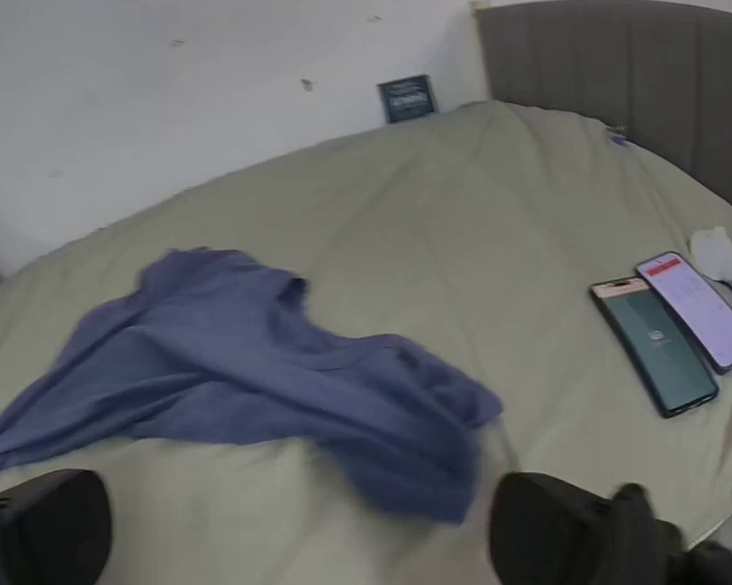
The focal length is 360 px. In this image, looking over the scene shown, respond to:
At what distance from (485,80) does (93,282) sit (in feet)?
4.409

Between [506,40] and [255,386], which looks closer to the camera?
[255,386]

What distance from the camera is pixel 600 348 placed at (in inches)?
11.66

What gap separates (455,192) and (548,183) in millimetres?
155

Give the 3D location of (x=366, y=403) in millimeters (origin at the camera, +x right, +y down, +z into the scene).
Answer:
(2, 87, 277)

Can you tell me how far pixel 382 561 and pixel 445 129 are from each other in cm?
89.3

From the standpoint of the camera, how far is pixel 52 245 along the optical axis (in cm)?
109.1

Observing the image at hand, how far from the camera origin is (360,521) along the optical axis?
0.225m

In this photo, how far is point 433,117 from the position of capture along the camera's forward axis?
98.6 centimetres

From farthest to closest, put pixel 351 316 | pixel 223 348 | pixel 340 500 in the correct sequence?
pixel 351 316, pixel 223 348, pixel 340 500

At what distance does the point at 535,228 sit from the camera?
44.7 cm

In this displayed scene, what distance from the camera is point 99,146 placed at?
95.0 centimetres

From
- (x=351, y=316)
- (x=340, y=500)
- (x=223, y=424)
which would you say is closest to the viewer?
(x=340, y=500)

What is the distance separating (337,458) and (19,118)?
1.522 metres

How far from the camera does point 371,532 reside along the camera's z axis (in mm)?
219

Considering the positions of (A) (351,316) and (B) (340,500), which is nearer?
(B) (340,500)

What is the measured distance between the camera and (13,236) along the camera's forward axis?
3.326ft

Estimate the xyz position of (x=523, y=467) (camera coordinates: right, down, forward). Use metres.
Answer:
(0.121, 0.126, 0.234)

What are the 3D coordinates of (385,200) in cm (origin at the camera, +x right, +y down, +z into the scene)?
(3.5, -15.2, 58.9)

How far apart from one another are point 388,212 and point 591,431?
0.417 m

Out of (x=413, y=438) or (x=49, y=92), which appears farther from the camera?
(x=49, y=92)

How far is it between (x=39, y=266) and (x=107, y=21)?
887 mm

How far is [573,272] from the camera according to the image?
1.234 ft
